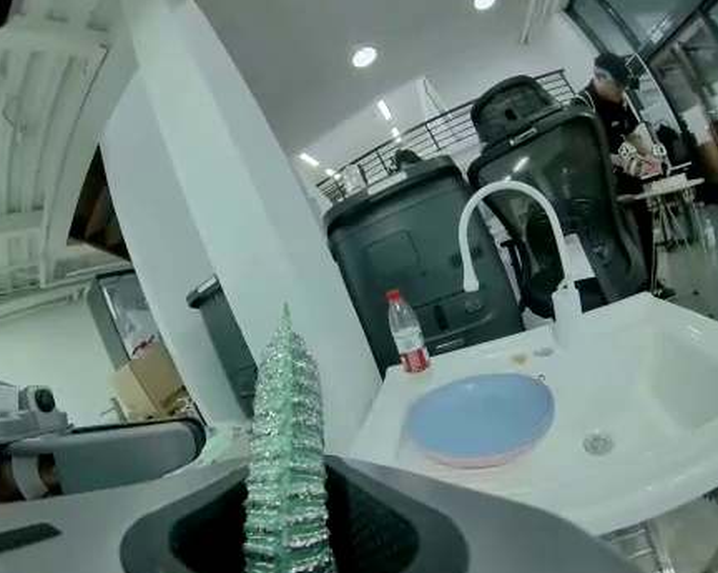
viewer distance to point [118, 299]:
143 cm
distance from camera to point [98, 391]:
187 cm
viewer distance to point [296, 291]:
50 cm
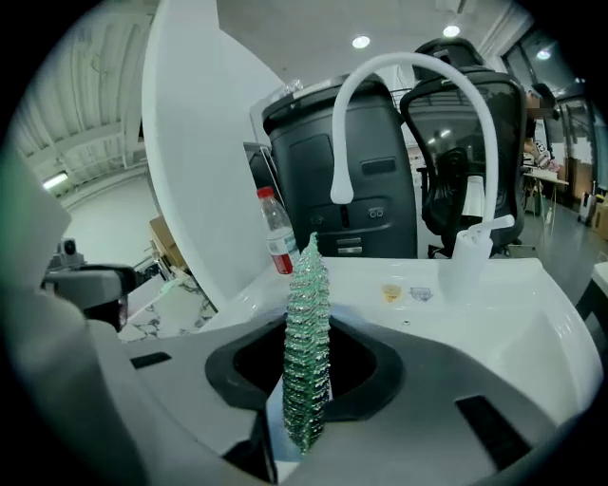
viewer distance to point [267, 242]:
30 cm
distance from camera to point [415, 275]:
24 cm
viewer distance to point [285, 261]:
31 cm
